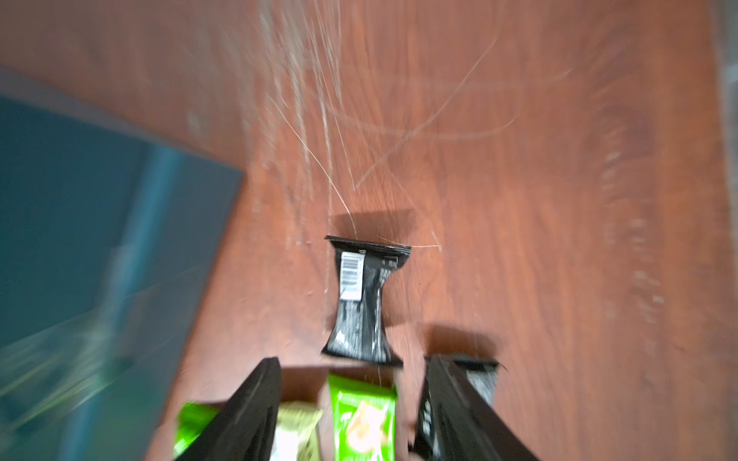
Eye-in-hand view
The sideways and vertical offset from the gripper's axis to the green packet located at x=362, y=402 is 0.001 m to the right and 0.086 m down.
The horizontal offset in the image from the tool tip to the black packet located at x=367, y=261 is 0.004 m to the right.
Counting only the direction the gripper points, the green packet located at x=362, y=402 is ahead of the jaw tips by 0.043 m.
Counting only the direction the gripper points, the black packet located at x=367, y=261 is ahead of the jaw tips by 0.074 m.
